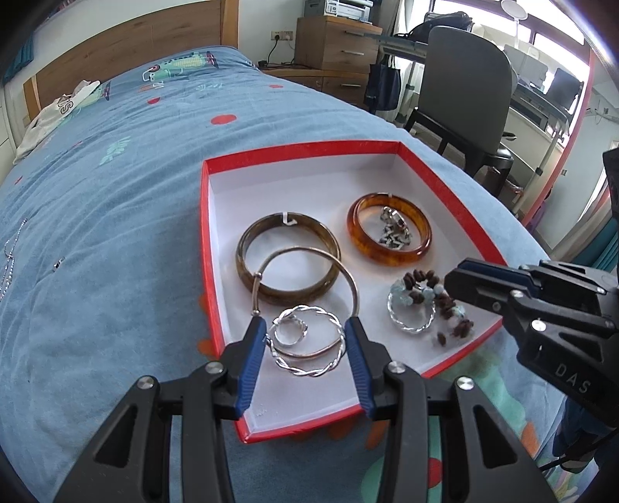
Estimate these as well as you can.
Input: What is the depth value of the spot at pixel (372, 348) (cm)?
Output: approx. 8.9 centimeters
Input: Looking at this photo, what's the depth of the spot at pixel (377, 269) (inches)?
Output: approx. 6.7 inches
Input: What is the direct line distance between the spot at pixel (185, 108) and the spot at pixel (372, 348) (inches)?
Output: approx. 21.6 inches
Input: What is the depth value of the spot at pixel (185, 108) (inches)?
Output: approx. 15.1 inches
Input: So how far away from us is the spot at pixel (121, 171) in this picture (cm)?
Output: approx. 22.6 centimeters
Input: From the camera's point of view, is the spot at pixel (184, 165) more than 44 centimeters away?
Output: no
